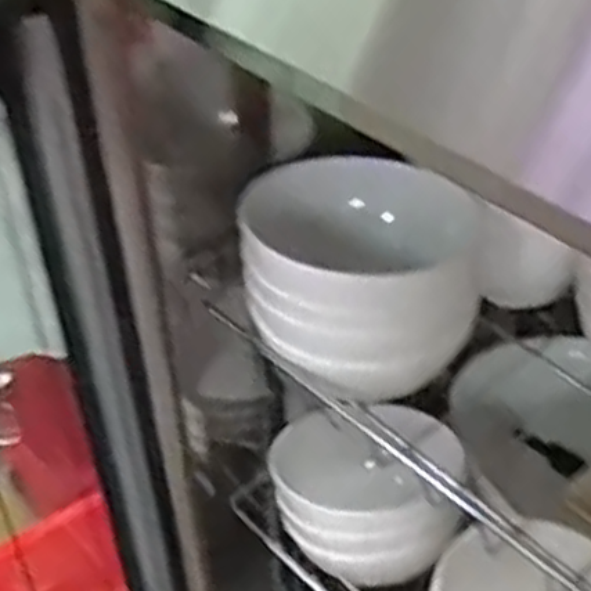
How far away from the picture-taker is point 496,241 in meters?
0.497

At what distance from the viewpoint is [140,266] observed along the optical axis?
489 mm

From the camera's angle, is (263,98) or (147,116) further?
(263,98)

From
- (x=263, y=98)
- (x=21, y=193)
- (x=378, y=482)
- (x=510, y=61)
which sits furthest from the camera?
(x=510, y=61)

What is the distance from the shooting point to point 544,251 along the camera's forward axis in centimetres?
52.0

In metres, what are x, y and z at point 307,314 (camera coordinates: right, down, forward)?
(0.006, 0.010, 0.469)

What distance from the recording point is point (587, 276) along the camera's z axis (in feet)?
1.645

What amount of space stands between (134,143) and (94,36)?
0.069m

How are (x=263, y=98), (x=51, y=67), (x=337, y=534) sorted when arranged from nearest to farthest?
(x=51, y=67) → (x=263, y=98) → (x=337, y=534)

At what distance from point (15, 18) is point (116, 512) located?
0.310 metres

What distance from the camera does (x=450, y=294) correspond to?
461mm

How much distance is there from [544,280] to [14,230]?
0.281 meters

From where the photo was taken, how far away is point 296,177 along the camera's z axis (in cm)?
50.9

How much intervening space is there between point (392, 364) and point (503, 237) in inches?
3.58

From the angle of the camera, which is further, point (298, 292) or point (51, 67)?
point (298, 292)

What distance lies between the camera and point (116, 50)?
0.419m

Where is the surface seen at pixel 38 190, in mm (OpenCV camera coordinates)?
(-116, -47, 456)

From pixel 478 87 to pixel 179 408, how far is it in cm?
34.1

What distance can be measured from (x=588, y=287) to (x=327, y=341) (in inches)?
5.73

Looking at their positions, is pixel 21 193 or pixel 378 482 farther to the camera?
pixel 378 482

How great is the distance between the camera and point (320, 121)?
0.517 m

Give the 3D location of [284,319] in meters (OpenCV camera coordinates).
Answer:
(-0.005, 0.012, 0.477)

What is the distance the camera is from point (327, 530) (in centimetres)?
56.6
